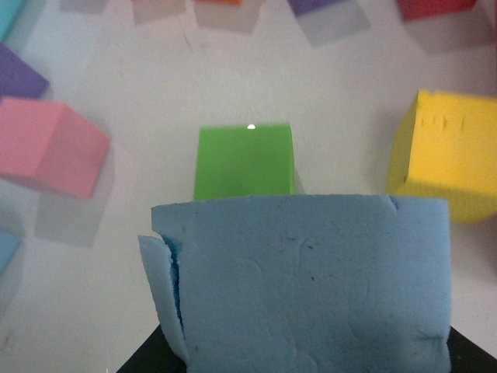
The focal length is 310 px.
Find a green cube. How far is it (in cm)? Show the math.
Position in the image: (245, 163)
Edges: (196, 164), (293, 157)
Span in pixels = sqrt((293 - 196)**2 + (164 - 157)**2) = 97 px
Physical span ~ 6.2 cm
Distance from the camera = focal length * physical span / span in pixels = 310 * 6.2 / 97 = 19.8 cm
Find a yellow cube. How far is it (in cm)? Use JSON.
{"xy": [446, 155], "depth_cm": 17.7}
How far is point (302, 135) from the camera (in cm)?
26.8
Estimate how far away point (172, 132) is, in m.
0.29
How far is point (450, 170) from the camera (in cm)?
17.5
